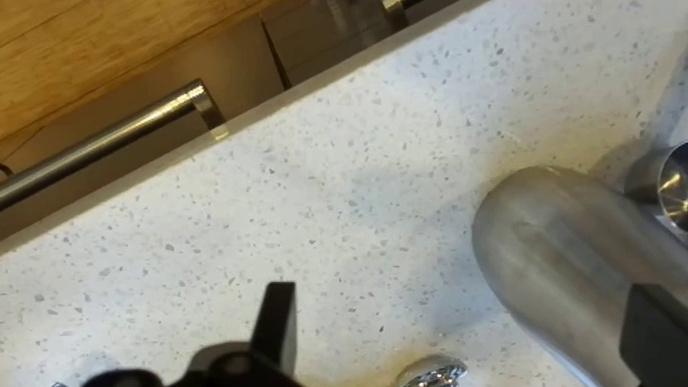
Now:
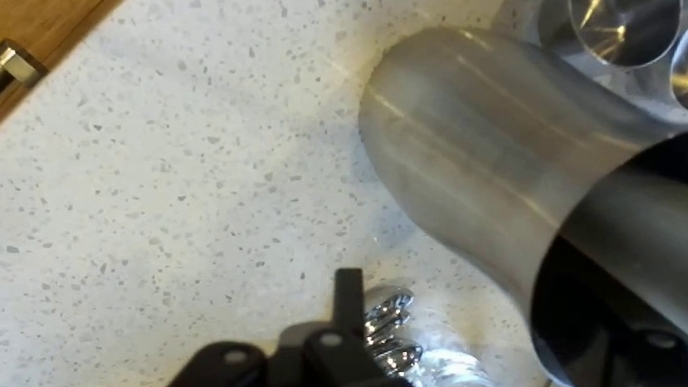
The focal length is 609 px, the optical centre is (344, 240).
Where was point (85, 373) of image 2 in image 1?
[181, 363]
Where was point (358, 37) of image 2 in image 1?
[486, 155]
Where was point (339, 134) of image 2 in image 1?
[448, 224]
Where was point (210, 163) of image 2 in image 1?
[343, 220]
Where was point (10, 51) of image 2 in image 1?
[200, 89]
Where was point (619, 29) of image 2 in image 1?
[685, 201]
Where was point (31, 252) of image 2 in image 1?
[183, 253]
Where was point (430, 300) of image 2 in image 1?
[474, 377]
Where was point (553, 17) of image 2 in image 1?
[638, 178]
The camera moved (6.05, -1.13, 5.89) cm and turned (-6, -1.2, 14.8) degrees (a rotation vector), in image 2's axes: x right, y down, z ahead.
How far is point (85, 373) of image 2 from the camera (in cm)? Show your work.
Same point in image 1: (181, 363)
Lens distortion: small
Corrected for the turn = (181, 363) rotated by (6, 1.2, -14.8) degrees = (225, 333)
Disparity in x = 225 − 85 = 140 px
Pixels from centre = 225 − 344 = -119 px
Depth = (focal length × move right − pixels from centre × move ahead) ÷ disparity = (609 × 6.05 − (-119) × 5.89) ÷ 140 = (3684.45 − (-700.91)) ÷ 140 = 4385.36 ÷ 140 = 31.3 cm
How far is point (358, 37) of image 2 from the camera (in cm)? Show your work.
Same point in image 1: (486, 155)
Lens distortion: small
Corrected for the turn = (486, 155) rotated by (6, 1.2, -14.8) degrees = (467, 52)
Disparity in x = 467 − 358 = 109 px
Pixels from centre = 467 − 344 = 123 px
Depth = (focal length × move right − pixels from centre × move ahead) ÷ disparity = (609 × 6.05 − 123 × 5.89) ÷ 109 = (3684.45 − 724.47) ÷ 109 = 2959.98 ÷ 109 = 27.2 cm
